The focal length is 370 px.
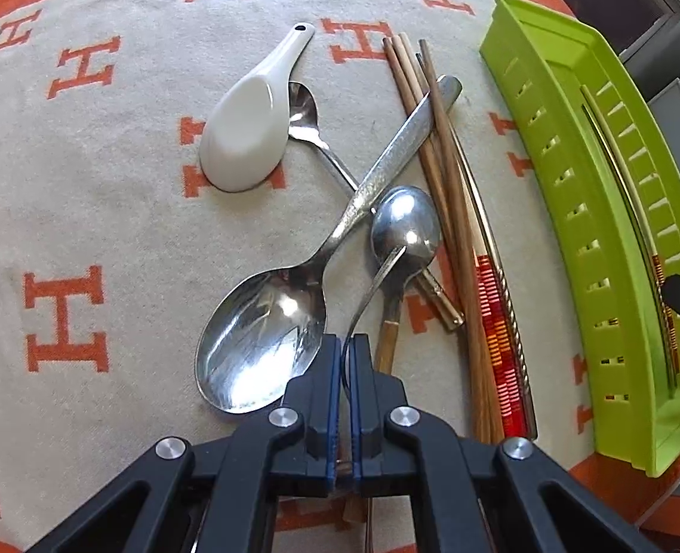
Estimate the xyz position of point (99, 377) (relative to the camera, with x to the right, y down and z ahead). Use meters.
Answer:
(-0.099, 0.044, 0.125)

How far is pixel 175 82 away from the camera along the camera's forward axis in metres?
0.162

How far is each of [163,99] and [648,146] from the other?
1.050ft

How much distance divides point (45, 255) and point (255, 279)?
10.5 centimetres

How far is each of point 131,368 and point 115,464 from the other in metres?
0.044

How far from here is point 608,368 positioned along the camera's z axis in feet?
0.494

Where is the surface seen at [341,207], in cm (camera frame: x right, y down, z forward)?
(0.0, -3.1, 16.2)

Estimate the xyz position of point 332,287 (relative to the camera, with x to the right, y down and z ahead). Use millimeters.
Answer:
(-3, 5, 153)

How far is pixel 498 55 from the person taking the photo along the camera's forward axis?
0.636ft

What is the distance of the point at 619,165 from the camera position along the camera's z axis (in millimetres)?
210

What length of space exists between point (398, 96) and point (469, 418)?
17.0 centimetres

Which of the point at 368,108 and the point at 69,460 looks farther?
the point at 368,108

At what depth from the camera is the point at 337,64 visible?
18.3cm

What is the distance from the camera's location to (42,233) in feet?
0.431

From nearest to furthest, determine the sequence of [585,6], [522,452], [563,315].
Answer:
[522,452], [563,315], [585,6]

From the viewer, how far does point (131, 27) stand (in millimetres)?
165

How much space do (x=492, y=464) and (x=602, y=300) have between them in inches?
5.23

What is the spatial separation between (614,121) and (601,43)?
0.069 metres

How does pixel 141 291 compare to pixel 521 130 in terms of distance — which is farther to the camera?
pixel 521 130

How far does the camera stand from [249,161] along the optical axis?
14.9cm

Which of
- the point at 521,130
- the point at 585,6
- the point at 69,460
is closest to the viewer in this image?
the point at 69,460

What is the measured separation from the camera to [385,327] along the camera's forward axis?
15.1 cm

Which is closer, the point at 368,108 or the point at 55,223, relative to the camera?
the point at 55,223
